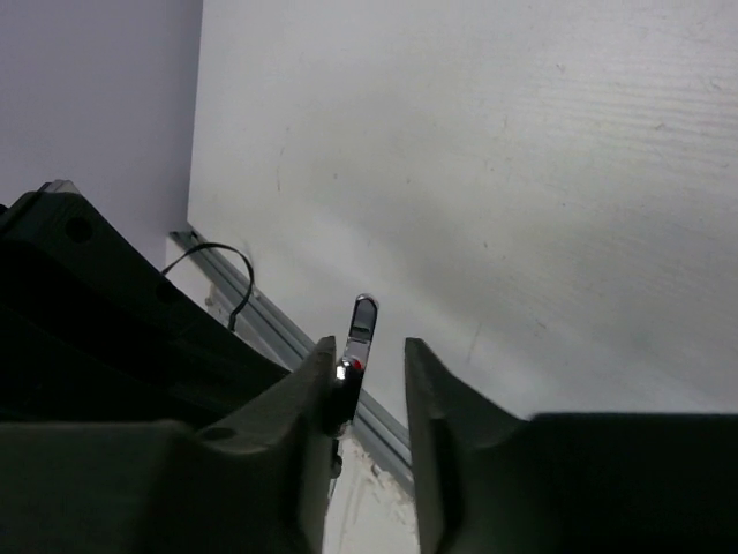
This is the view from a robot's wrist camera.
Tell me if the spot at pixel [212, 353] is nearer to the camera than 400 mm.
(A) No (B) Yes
(B) Yes
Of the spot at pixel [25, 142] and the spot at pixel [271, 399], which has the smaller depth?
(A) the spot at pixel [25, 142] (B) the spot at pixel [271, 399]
(B) the spot at pixel [271, 399]
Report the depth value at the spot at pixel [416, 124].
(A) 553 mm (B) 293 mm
(B) 293 mm
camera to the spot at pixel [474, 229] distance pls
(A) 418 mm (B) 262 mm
(B) 262 mm
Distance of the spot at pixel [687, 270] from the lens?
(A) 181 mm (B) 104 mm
(A) 181 mm
